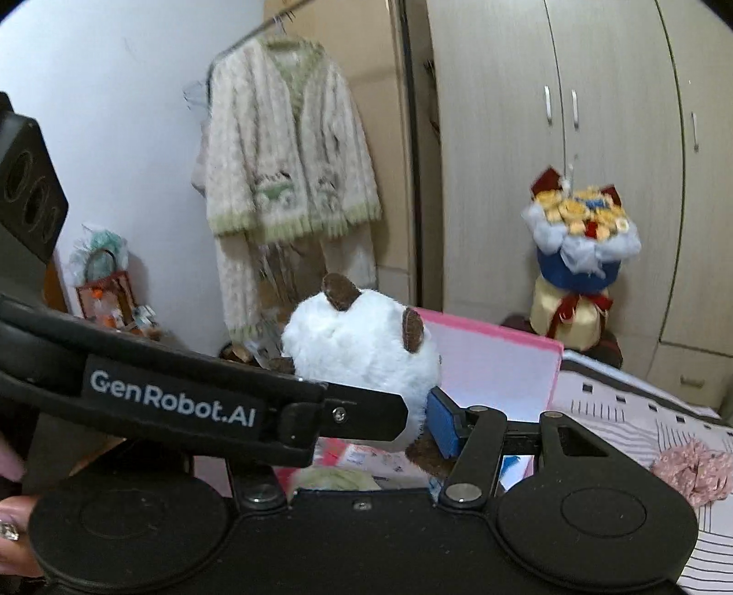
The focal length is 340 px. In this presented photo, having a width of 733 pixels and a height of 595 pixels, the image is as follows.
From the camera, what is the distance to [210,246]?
143.0cm

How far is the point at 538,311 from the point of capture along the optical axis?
73.8cm

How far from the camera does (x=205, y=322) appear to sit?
4.911ft

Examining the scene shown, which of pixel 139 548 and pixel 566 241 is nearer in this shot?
pixel 139 548

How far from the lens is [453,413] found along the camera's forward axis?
0.111 m

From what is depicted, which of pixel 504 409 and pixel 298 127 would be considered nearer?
pixel 504 409

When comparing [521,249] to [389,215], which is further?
[389,215]

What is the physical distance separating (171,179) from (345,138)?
0.779m

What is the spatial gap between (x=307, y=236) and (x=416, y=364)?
3.124 feet

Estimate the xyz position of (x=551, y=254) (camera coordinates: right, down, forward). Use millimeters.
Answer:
(379, -130, 600)

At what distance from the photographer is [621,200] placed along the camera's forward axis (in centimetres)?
65.2

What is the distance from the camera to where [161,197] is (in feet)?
3.888

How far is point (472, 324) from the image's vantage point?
322mm

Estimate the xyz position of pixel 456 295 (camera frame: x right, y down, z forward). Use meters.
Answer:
(0.295, -0.074, 1.037)

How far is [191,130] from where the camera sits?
118.0 centimetres

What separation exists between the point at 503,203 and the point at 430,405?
0.870 meters

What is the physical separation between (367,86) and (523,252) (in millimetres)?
782

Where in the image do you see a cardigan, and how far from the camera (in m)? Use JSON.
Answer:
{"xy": [284, 160], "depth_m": 0.871}

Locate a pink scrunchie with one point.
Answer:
[692,472]
